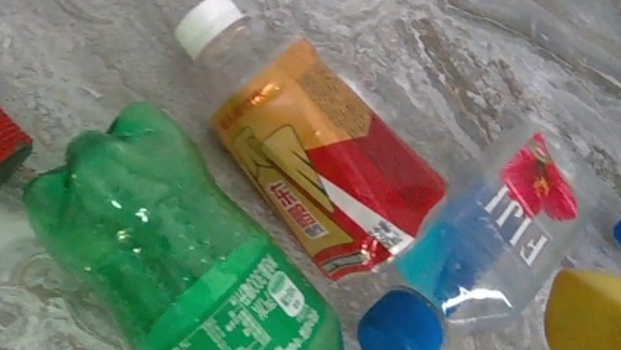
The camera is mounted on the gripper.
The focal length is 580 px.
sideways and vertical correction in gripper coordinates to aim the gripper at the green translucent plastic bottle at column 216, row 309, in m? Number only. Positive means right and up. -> [-0.012, -0.065]
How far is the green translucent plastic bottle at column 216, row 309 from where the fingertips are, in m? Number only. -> 0.089
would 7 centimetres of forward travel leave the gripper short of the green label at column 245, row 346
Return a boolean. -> False
